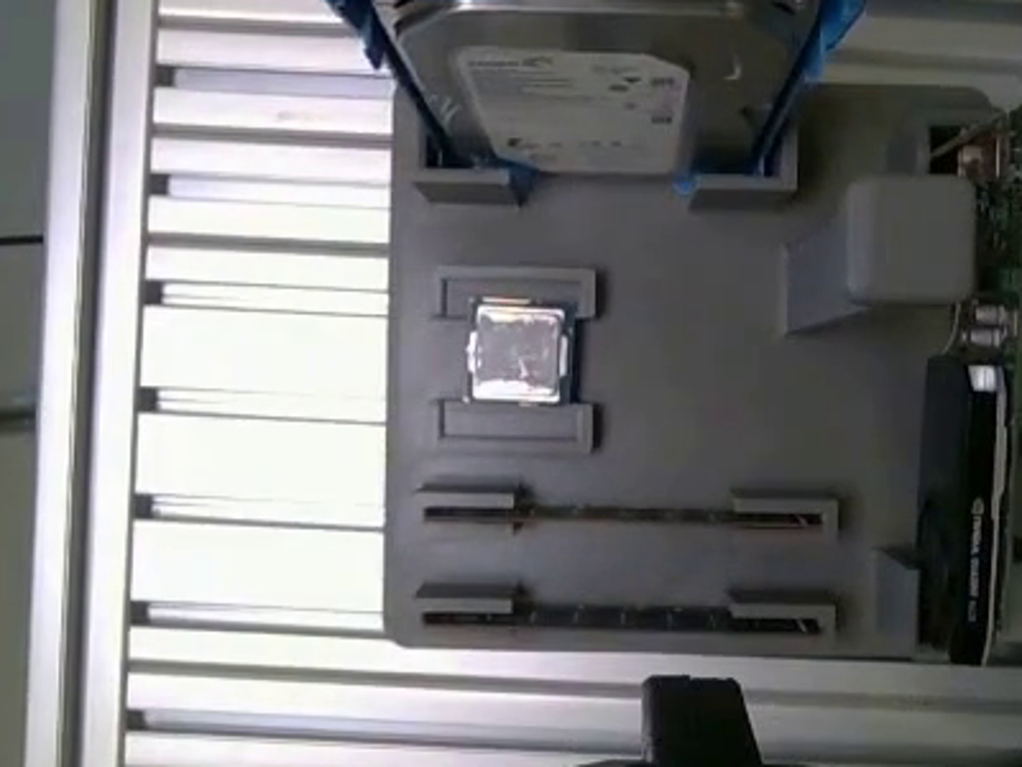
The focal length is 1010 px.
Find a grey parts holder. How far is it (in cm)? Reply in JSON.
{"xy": [714, 502], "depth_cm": 36.2}
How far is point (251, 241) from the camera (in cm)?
36.9
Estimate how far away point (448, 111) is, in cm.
28.4
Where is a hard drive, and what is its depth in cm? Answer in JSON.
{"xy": [573, 42], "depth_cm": 23.4}
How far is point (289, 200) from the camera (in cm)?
36.8
